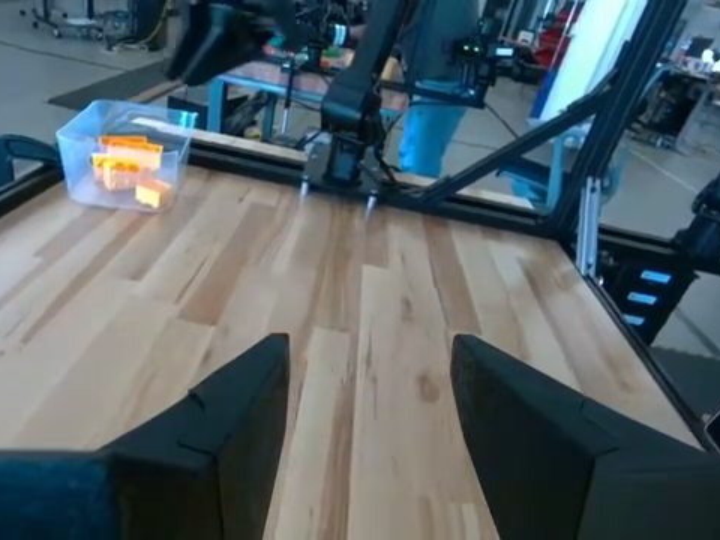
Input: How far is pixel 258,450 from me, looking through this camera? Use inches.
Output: about 2.9 in
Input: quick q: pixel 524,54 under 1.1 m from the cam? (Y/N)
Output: N
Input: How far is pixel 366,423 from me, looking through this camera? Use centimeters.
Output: about 38.4 cm
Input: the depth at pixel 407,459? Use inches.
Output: about 14.2 in
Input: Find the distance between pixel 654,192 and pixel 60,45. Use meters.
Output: about 5.382 m
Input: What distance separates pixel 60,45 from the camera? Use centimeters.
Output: about 451.8 cm
